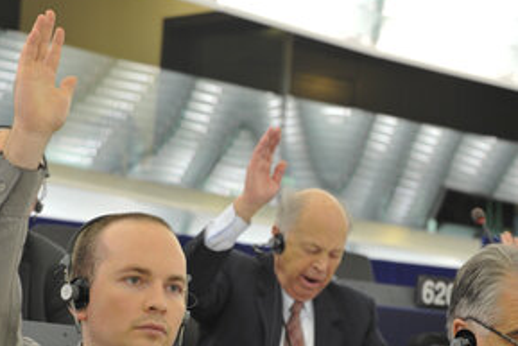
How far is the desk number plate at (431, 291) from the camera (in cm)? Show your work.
Endpoints: (415, 293), (451, 293)
Real size: about 14.4 cm
Size in the image = 451 - 415 = 36 px
Focal length: about 1450 px
Depth = focal length * real size / size in the image = 1450 * 14.4 / 36 = 580.0 cm
